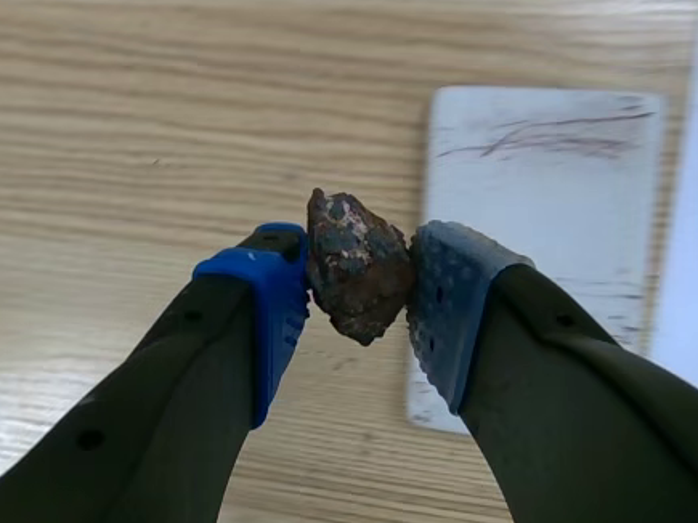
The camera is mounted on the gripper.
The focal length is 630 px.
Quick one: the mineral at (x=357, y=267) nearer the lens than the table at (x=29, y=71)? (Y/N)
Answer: Y
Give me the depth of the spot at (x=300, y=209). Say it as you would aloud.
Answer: twenty centimetres
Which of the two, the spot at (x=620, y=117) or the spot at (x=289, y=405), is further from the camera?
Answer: the spot at (x=289, y=405)
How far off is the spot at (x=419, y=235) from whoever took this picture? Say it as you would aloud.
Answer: fourteen centimetres
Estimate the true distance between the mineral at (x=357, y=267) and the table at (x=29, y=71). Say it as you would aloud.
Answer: fifteen centimetres
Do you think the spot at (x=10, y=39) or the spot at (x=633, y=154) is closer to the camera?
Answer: the spot at (x=633, y=154)
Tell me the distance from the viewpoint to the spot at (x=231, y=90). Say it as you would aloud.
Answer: twenty centimetres
